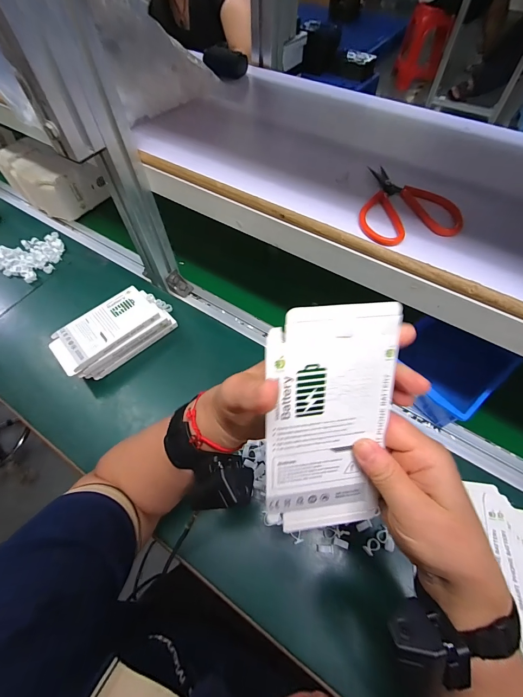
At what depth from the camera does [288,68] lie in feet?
7.292

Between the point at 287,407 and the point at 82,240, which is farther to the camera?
the point at 82,240

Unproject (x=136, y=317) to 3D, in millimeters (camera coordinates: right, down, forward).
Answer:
(-191, -48, 487)

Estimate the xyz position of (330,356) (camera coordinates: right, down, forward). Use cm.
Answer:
(4.3, 0.5, 20.2)

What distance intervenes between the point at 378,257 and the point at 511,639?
30.9cm

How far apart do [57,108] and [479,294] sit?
0.442 metres

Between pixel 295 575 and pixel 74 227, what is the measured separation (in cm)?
75.9

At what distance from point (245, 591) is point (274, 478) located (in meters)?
0.238

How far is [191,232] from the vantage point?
1.992 ft

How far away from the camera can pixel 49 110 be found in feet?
1.033

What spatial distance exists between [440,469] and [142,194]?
46.9 cm

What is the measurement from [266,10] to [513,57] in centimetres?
223.9

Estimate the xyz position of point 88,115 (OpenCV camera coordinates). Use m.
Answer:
(-0.185, -0.249, 0.342)

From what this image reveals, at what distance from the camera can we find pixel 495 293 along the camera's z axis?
282 mm

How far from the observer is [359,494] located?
24.3 centimetres

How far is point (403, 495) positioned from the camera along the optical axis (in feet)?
0.675

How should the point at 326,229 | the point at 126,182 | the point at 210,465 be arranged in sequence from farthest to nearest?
the point at 126,182, the point at 326,229, the point at 210,465

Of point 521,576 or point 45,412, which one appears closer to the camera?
point 521,576

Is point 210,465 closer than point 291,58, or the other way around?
point 210,465

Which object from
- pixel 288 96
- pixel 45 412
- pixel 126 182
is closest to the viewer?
pixel 126 182

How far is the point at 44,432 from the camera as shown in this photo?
1.531 feet

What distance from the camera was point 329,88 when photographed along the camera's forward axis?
0.523 meters

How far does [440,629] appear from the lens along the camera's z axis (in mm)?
216
